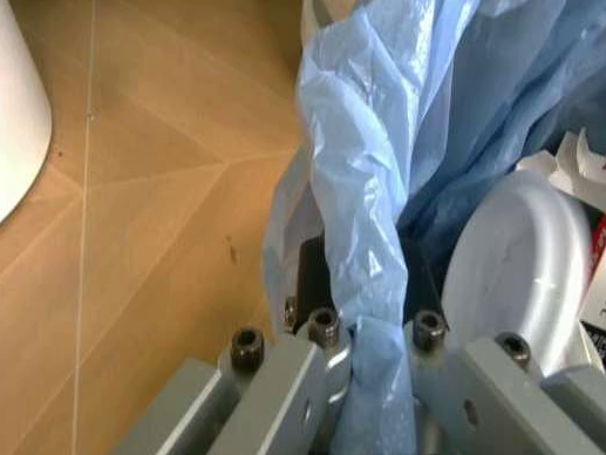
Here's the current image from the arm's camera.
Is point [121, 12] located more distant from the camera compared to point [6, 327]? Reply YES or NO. YES
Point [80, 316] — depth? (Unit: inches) Somewhere near 18.4 in.
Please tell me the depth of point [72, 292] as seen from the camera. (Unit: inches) 18.9 in from the camera.
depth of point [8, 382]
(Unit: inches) Around 16.9 in.
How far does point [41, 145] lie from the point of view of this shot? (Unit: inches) Approximately 21.5 in.
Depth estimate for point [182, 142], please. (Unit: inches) Somewhere near 23.5 in.
